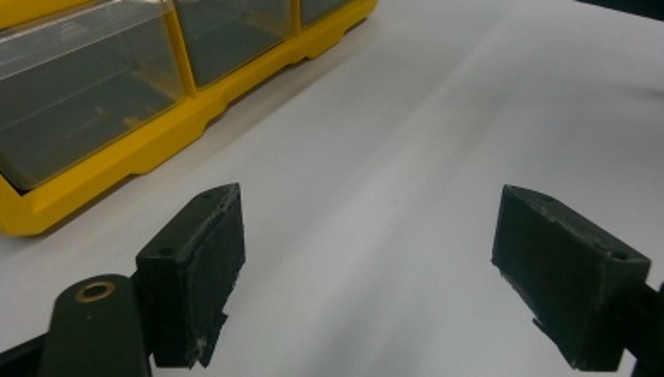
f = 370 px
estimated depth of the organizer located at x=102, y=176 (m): 0.23
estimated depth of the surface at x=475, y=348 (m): 0.19
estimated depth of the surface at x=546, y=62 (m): 0.38
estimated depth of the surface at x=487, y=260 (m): 0.23
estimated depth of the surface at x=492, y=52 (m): 0.39
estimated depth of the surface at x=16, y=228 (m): 0.20
